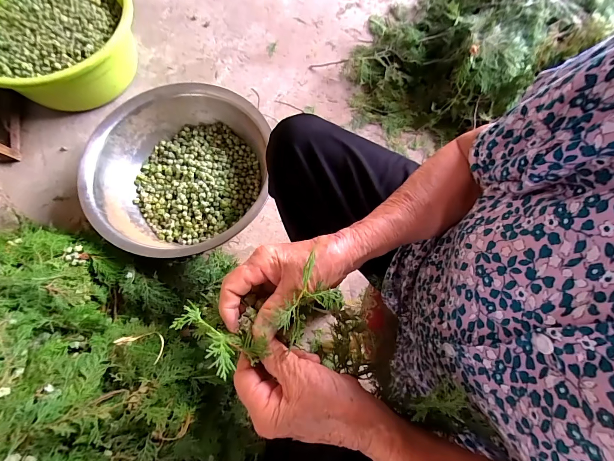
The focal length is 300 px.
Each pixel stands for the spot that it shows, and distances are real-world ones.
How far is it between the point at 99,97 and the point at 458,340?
1.037 metres

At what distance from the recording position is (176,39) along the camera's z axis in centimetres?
97.0

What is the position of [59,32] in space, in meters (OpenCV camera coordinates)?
(-0.631, -0.504, 0.761)

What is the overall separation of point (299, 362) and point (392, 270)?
8.68 inches

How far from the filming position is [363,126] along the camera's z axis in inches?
34.72

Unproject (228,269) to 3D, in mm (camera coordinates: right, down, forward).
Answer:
(-187, 94, 713)

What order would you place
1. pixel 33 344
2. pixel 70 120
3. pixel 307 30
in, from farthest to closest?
pixel 307 30, pixel 70 120, pixel 33 344

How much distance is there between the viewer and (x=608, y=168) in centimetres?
18.5

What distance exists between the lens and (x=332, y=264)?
0.837 feet

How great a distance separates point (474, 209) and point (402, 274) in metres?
0.156

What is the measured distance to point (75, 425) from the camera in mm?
410

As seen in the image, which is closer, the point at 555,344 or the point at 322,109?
the point at 555,344

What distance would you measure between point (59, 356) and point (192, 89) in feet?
2.074

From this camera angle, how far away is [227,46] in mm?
977

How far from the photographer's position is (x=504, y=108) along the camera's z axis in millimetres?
773

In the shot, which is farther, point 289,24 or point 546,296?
point 289,24

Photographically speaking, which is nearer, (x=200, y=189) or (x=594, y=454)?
(x=594, y=454)

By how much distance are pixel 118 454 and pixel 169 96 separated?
738 millimetres

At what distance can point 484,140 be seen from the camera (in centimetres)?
27.8

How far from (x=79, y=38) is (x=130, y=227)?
0.503m

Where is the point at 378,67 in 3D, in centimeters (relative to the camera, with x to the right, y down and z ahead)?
(21.9, -49.8, 91.3)

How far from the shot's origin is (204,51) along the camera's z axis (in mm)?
956

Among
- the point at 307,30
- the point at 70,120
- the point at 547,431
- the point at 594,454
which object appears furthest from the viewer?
the point at 307,30
